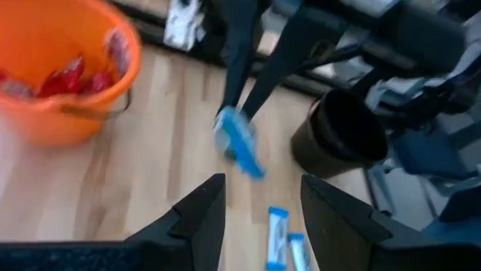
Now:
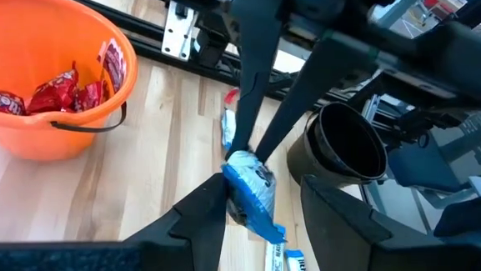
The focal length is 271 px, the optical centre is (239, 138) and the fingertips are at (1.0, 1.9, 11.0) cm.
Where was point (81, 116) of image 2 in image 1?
[88, 101]
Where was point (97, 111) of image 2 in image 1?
[103, 96]
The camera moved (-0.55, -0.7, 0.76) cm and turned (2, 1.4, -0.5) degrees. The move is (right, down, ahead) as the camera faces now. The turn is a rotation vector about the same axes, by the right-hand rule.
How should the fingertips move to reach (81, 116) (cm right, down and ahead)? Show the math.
Match in image 1: (88, 101)
Lens distortion: small
With the camera's turn undone = (88, 101) rotated by (-2, -1.4, 0.5) degrees = (80, 109)
Disparity in y = 109 - 116 = -7 px, too small to triangulate
Depth by eye ≈ 23.1 cm
Right of the camera ≈ -13.7 cm
Down from the camera ≈ -1.9 cm
Offset = (right, down, depth) - fingertips = (-13.7, -1.9, 23.1) - (1.0, 1.9, 11.0) = (-14.7, -3.8, 12.1) cm
Would the fingertips close on that exact spot? no
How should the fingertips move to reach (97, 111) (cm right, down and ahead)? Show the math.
Match in image 1: (103, 96)
Lens distortion: small
With the camera's turn undone = (103, 96) rotated by (-2, -1.4, 0.5) degrees = (96, 104)
Disparity in y = 104 - 111 = -7 px, too small to triangulate
Depth by eye ≈ 24.2 cm
Right of the camera = (x - centre x) · depth / focal length = (97 - 239) · 24.2 / 271 = -12.7 cm
Down from the camera = (y - centre y) · depth / focal length = (111 - 138) · 24.2 / 271 = -2.4 cm
Offset = (right, down, depth) - fingertips = (-12.7, -2.4, 24.2) - (1.0, 1.9, 11.0) = (-13.7, -4.3, 13.2) cm
Would the fingertips close on that exact spot? no
